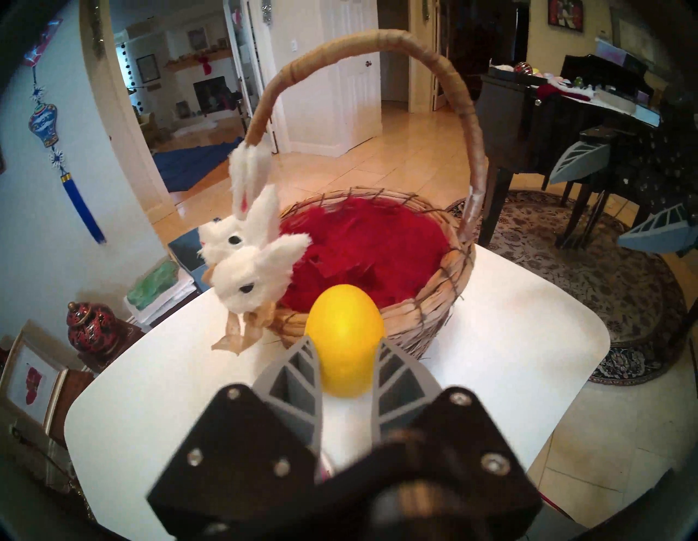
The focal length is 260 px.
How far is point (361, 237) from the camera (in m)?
0.300
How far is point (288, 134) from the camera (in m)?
3.174
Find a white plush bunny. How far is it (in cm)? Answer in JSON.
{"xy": [256, 279], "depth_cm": 18.6}
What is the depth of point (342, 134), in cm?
293.7
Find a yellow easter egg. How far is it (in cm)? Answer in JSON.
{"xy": [345, 336], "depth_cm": 11.6}
